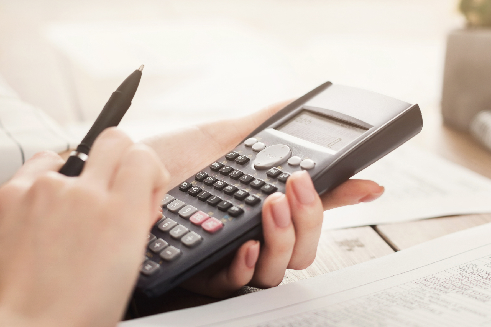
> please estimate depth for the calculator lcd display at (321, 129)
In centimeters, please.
31.7 centimeters
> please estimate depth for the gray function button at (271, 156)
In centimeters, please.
30.5 centimeters
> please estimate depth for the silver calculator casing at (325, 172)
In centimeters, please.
27.8 centimeters
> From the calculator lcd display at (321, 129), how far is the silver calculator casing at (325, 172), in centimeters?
4.5 centimeters
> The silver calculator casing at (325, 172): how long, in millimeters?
150 millimeters
